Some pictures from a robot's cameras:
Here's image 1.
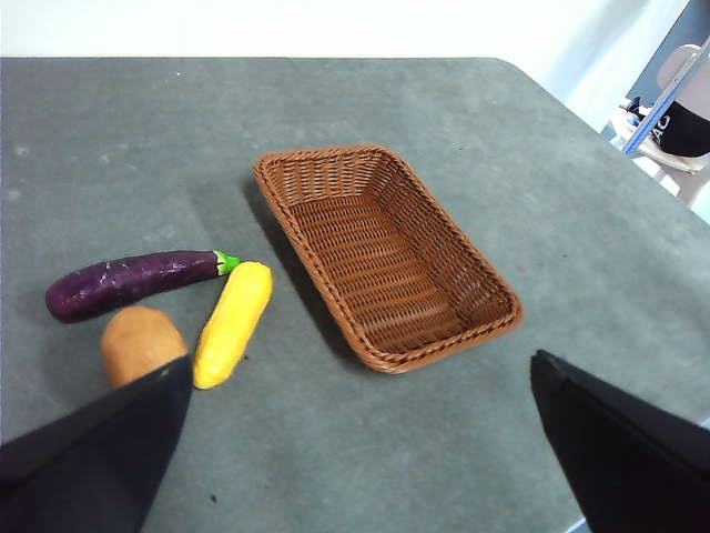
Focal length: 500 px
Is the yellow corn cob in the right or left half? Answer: left
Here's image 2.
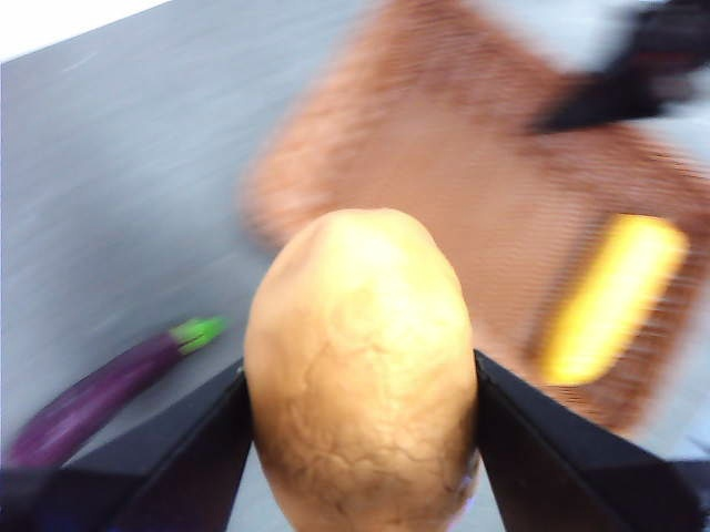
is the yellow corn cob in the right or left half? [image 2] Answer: right
